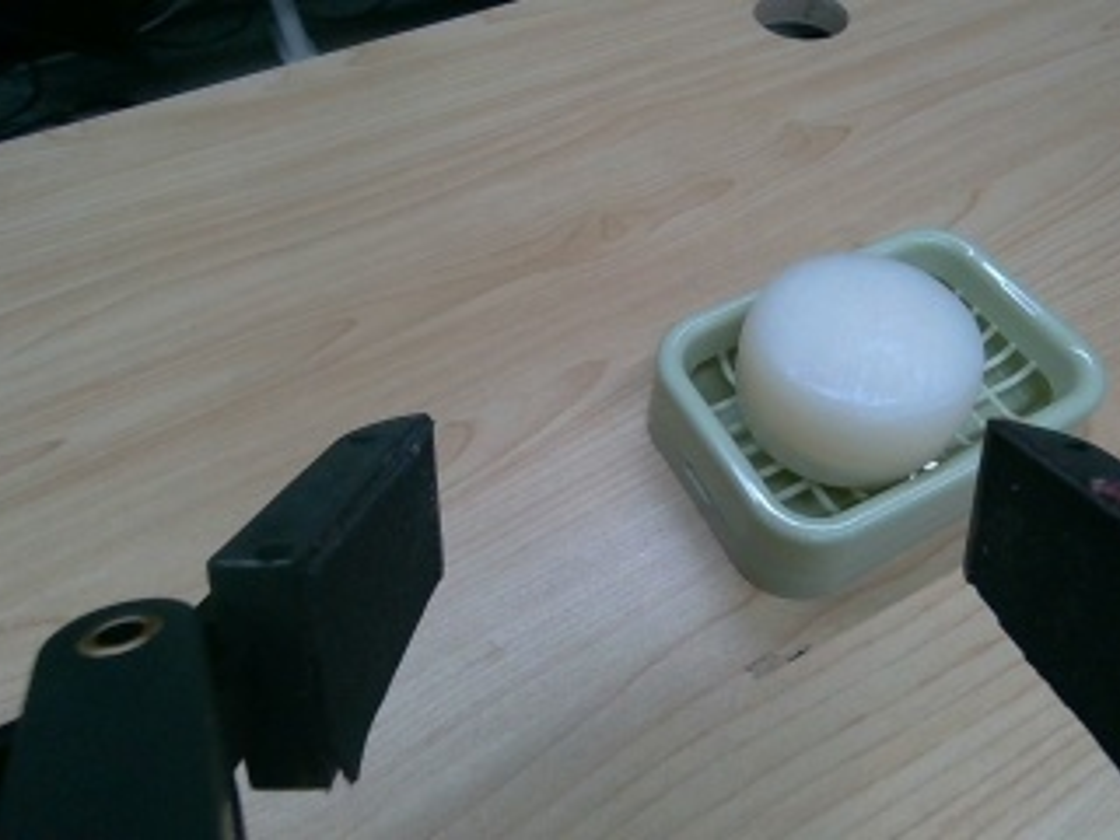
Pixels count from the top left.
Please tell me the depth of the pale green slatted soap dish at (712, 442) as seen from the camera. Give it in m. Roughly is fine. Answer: 0.21 m
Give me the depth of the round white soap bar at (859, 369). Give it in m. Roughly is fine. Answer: 0.20 m
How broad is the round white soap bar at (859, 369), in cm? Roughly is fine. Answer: 6 cm
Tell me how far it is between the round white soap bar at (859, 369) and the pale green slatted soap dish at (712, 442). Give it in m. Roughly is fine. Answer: 0.04 m
